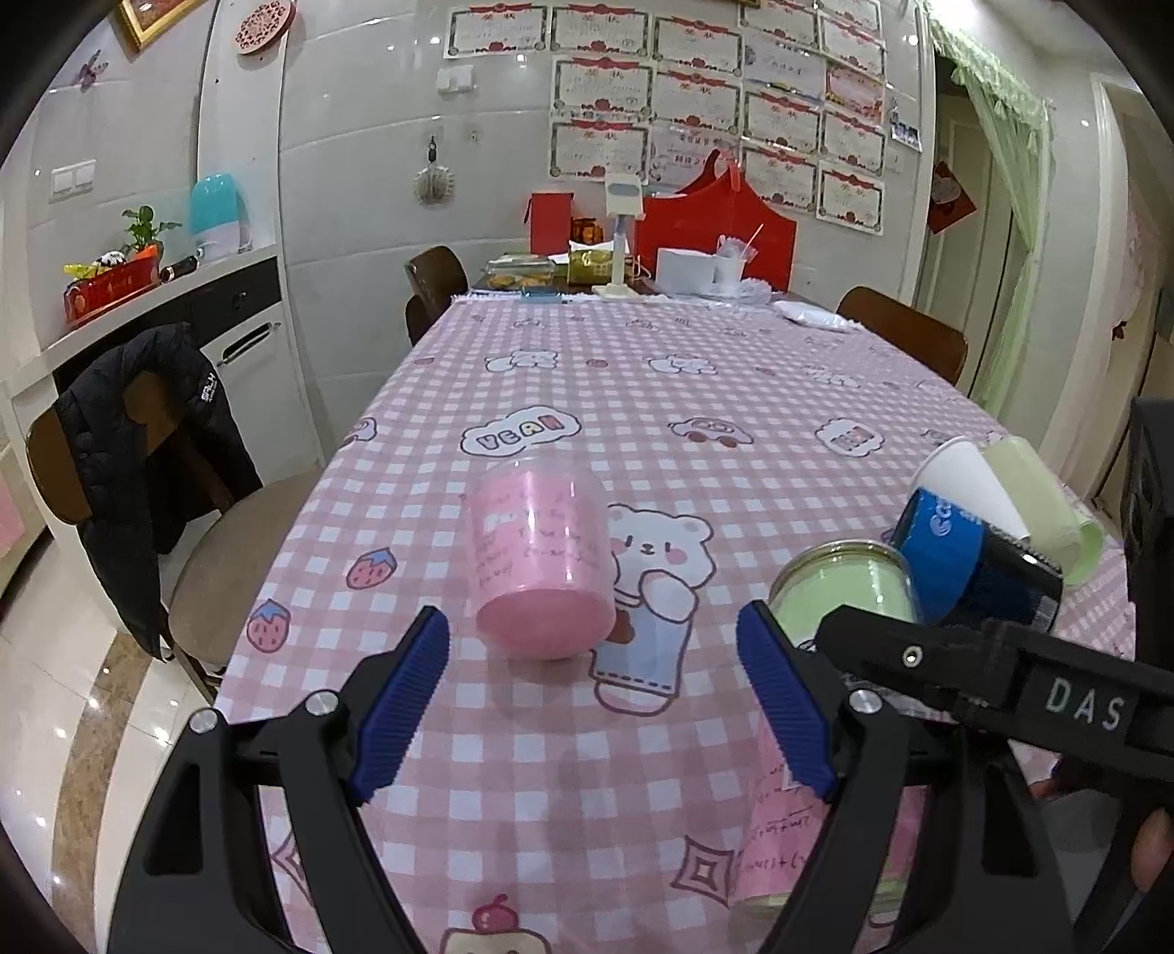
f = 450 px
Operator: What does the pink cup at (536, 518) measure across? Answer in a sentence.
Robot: In reality, the pink cup at (536, 518) is 5.5 cm wide.
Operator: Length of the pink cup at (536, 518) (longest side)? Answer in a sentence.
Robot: The object referred to as the pink cup at (536, 518) is roughly 8.6 cm long.
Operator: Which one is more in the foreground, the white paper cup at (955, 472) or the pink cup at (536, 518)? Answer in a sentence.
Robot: Between the white paper cup at (955, 472) and the pink cup at (536, 518), the one closer to the camera is the pink cup.
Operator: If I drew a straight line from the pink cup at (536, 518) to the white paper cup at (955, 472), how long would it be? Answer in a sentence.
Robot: From the pink cup at (536, 518) to the white paper cup at (955, 472) it is 26.5 cm.
